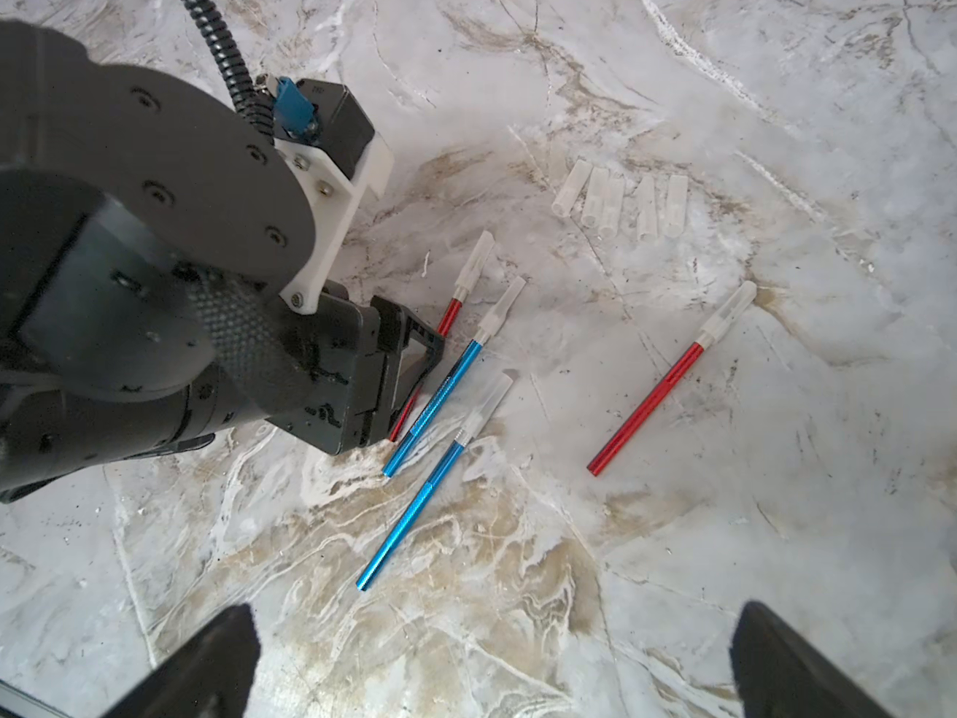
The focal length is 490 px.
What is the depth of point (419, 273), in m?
0.340
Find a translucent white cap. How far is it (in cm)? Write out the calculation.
Pixel: (742, 298)
Edges: (699, 345), (753, 283)
Span in the image = √((753 − 699)² + (345 − 283)²) = 82 px
True span ≈ 4.9 cm
Depth = focal length × true span ÷ span in the image = 490 × 4.9 ÷ 82 = 29.3 cm
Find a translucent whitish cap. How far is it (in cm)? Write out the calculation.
Pixel: (503, 381)
Edges: (458, 444), (512, 371)
Span in the image = √((512 − 458)² + (444 − 371)²) = 91 px
True span ≈ 5.3 cm
Depth = focal length × true span ÷ span in the image = 490 × 5.3 ÷ 91 = 28.5 cm
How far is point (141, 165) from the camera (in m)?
0.101
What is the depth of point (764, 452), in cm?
27.1
